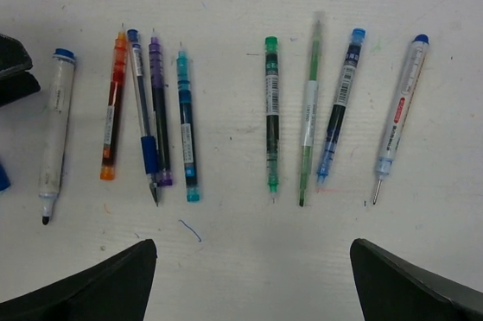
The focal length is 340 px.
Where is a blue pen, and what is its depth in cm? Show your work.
Pixel: (148, 139)
Edges: (133, 30), (157, 204)
Apparent size = √((157 - 133)² + (204 - 30)²) = 176 px
Actual size ≈ 13.7 cm
Depth = focal length × actual size / apparent size = 340 × 13.7 / 176 = 26.5 cm
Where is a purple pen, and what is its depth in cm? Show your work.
Pixel: (155, 57)
Edges: (154, 31), (165, 186)
Apparent size = √((165 - 154)² + (186 - 31)²) = 155 px
Actual size ≈ 12.3 cm
Depth = focal length × actual size / apparent size = 340 × 12.3 / 155 = 27.0 cm
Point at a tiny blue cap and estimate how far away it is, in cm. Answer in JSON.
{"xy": [422, 38], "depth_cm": 24.1}
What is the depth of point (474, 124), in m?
0.247
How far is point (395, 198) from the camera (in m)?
0.253
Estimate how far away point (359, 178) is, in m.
0.255
